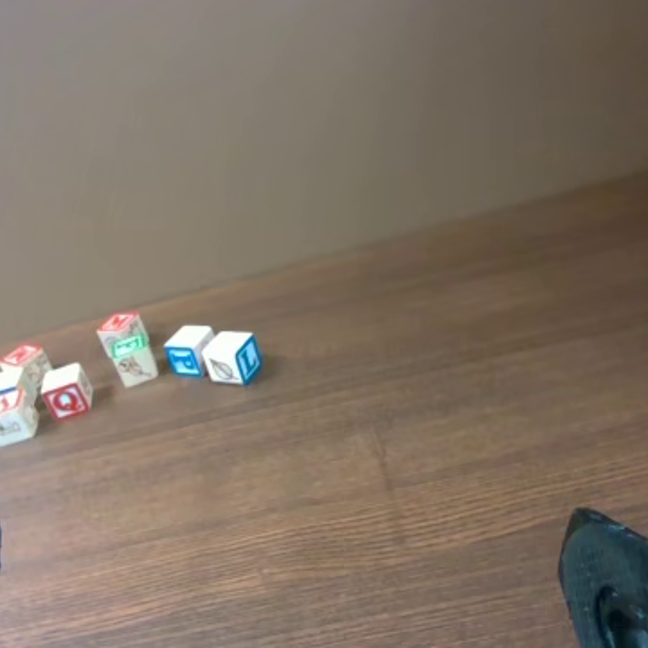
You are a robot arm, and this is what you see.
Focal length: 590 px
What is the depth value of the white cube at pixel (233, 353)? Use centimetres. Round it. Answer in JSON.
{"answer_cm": 44}

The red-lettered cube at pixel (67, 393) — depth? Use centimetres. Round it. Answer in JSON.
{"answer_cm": 46}

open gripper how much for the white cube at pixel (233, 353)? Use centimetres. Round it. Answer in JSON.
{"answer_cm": 4}

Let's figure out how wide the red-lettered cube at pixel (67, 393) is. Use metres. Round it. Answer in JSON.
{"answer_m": 0.04}

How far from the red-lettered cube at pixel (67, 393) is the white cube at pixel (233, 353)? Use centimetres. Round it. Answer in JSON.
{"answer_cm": 14}

